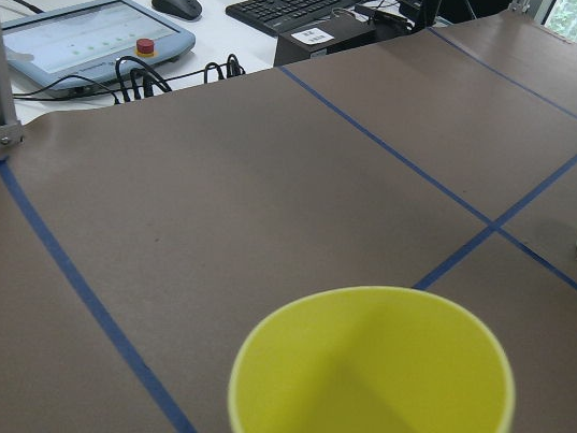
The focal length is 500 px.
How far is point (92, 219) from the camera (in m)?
0.458
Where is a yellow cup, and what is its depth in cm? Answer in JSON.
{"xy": [447, 369], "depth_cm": 17.1}
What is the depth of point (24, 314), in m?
0.376
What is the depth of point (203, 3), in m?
1.102
